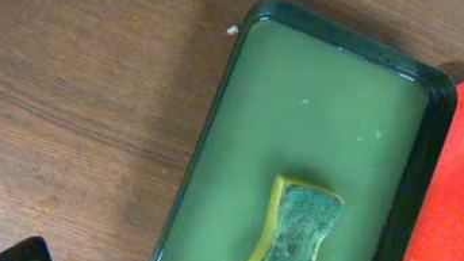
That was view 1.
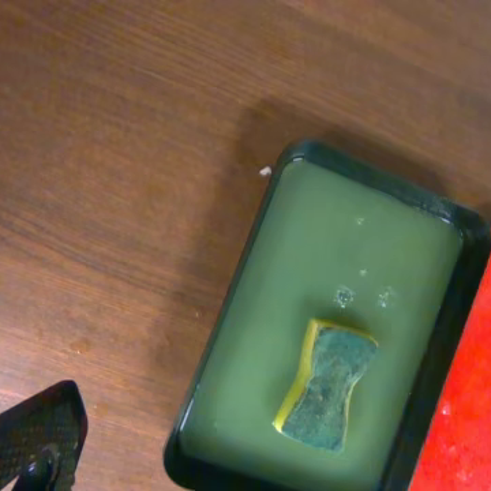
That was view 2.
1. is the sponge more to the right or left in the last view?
right
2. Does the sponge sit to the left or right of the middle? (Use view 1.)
right
